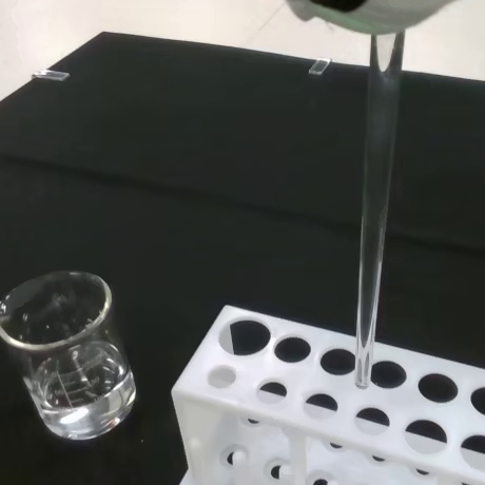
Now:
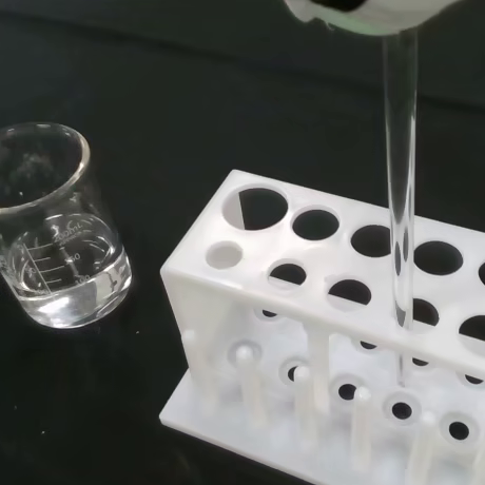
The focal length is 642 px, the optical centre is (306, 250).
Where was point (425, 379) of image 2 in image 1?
[382, 472]
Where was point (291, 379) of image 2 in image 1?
[275, 476]
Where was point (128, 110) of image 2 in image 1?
[125, 244]
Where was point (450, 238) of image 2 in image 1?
[397, 358]
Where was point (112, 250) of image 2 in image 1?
[121, 371]
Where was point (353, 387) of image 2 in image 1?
[325, 481]
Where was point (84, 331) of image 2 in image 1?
[96, 441]
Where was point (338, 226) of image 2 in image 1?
[310, 350]
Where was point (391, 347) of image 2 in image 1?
[354, 447]
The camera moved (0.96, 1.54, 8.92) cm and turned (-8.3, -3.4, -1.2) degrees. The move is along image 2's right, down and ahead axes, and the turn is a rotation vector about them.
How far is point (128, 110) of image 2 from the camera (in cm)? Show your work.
Match in image 1: (125, 244)
Lens distortion: small
Without the rotation = (125, 244) rotated by (8.3, 3.4, 1.2) degrees = (165, 148)
Disparity in y = 148 − 110 = 38 px
Pixels from centre = 148 − 250 = -102 px
Depth = (focal length × move down − pixels from centre × move ahead) / disparity = (642 × 1.54 − (-102) × 8.92) / 38 = (988.68 − (-909.84)) / 38 = 1898.52 / 38 = 50.0 cm
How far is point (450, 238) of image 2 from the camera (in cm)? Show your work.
Match in image 1: (397, 358)
Lens distortion: small
Without the rotation = (397, 358) rotated by (8.3, 3.4, 1.2) degrees = (433, 267)
Disparity in y = 267 − 238 = 29 px
Pixels from centre = 267 − 250 = 17 px
Depth = (focal length × move down − pixels from centre × move ahead) / disparity = (642 × 1.54 − 17 × 8.92) / 29 = (988.68 − 151.64) / 29 = 837.04 / 29 = 28.9 cm
